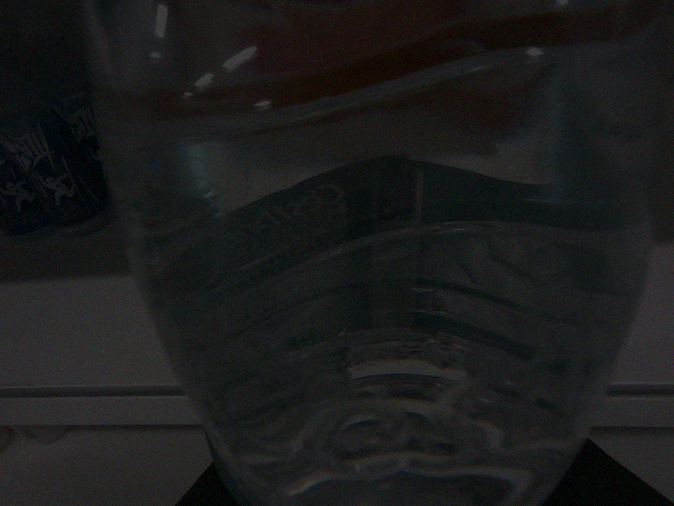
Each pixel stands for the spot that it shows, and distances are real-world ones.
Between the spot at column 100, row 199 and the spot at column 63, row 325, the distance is 17.4 centimeters.
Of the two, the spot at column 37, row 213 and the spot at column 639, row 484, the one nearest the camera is the spot at column 639, row 484.
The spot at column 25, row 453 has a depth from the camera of 62.3 centimeters.
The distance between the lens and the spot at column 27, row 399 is 33.1 centimeters.
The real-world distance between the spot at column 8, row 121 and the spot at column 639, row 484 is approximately 52.8 centimeters.
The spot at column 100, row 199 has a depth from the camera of 49.3 centimeters.
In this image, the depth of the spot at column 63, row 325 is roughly 38.4 centimeters.
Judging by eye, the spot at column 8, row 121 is 40.3 centimeters from the camera.
